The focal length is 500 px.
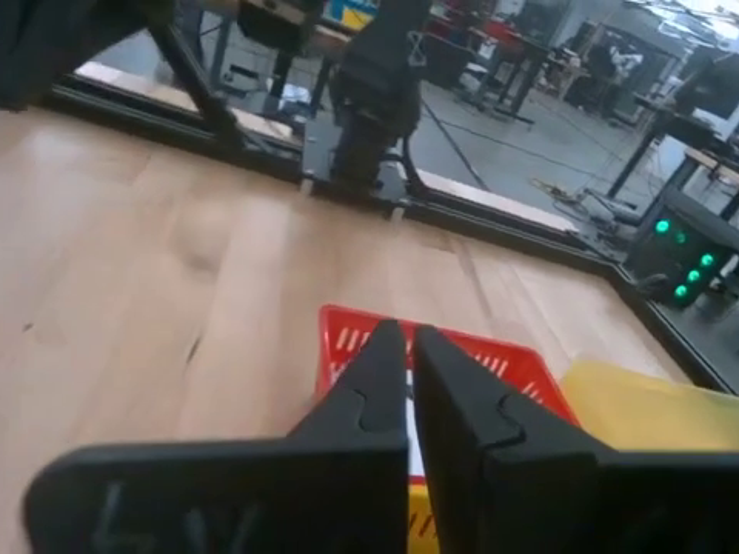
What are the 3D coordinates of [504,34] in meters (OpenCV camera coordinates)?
(1.194, -2.148, 4.417)

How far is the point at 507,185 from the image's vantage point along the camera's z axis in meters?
3.528

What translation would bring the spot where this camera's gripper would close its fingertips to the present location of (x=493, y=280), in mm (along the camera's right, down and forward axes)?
(123, -14, 434)

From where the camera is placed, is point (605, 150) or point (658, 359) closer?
point (658, 359)

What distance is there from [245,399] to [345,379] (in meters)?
0.228

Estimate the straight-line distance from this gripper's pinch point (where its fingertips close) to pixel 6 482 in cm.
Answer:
20.1

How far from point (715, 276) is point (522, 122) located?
224.5 cm

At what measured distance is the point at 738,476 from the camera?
38 millimetres

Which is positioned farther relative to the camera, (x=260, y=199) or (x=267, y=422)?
(x=260, y=199)

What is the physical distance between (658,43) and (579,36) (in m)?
0.635

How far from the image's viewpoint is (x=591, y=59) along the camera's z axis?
4.346 metres

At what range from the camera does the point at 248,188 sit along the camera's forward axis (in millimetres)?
512

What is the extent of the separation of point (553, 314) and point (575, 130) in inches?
176.90

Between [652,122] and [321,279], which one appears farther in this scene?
[652,122]

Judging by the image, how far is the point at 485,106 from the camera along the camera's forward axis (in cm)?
468.3

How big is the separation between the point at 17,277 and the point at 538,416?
331 mm

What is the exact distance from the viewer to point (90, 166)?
1.426 ft

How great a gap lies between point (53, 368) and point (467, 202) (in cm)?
52.5

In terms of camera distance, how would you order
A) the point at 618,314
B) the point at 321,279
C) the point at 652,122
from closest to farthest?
the point at 321,279 → the point at 618,314 → the point at 652,122

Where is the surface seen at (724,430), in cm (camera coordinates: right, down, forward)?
(26.9, 11.6, 37.6)

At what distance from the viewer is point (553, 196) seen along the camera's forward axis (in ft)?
12.833

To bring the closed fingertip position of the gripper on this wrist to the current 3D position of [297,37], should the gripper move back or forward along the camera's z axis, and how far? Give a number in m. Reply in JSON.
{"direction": "forward", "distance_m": 0.133}

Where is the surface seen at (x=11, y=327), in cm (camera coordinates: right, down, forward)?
(-19.4, 2.7, 27.1)

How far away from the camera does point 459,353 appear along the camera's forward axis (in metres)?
0.094

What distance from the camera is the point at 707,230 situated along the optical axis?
302.7cm

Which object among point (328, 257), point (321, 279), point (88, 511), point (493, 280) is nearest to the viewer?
point (88, 511)

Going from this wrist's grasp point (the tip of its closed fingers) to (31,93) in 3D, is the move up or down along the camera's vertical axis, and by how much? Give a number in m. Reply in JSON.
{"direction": "up", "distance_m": 0.082}
